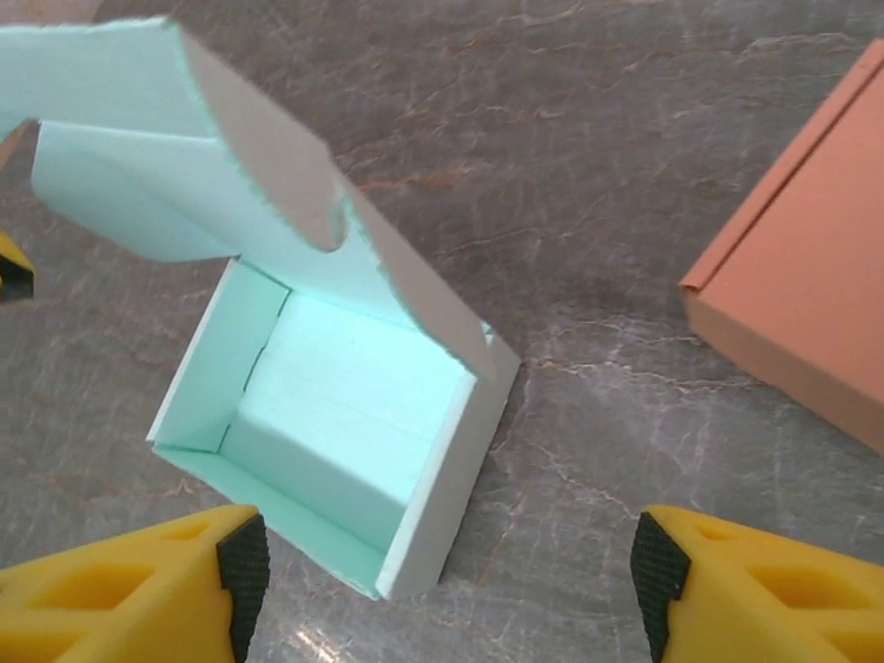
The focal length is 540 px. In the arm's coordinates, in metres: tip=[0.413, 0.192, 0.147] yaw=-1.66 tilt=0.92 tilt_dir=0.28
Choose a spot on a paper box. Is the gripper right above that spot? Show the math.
Paper box: pixel (783, 293)
Spot straight below the gripper: (598, 536)
Offset right in the image ≈ 0.070 m
Offset up in the image ≈ 0.067 m
Image right, in the arm's axes = (cos(yaw), sin(yaw)) = (cos(-1.66), sin(-1.66)) = (-0.089, -0.996)
Image up, in the arm's axes = (-sin(yaw), cos(yaw)) = (0.996, -0.089)
Move = offset right · image right + offset up · image up = 0.070 · (-0.089, -0.996) + 0.067 · (0.996, -0.089) = (0.061, -0.076) m
New position = tip + move = (0.413, 0.192) + (0.061, -0.076) = (0.474, 0.116) m
Distance to move = √(0.061² + (-0.076)²) = 0.097 m
Lined up (within 0.02 m)? 0.097 ≥ 0.02, so no
